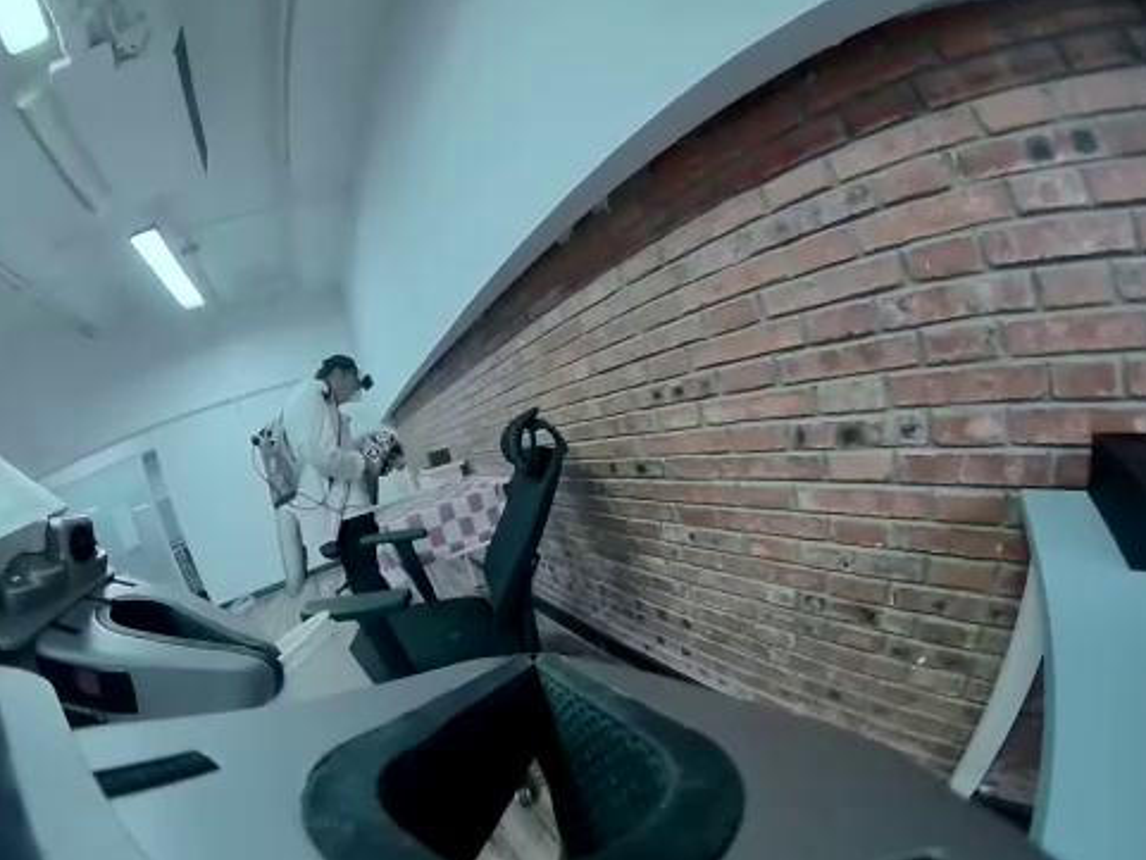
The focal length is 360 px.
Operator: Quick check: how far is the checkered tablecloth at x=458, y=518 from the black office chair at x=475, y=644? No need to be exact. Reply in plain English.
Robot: In the real scene, the checkered tablecloth at x=458, y=518 and the black office chair at x=475, y=644 are separated by 24 inches, point to point.
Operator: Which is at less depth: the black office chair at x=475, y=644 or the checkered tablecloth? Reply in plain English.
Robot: Of the checkered tablecloth and the black office chair at x=475, y=644, the one nearer the lens is the black office chair.
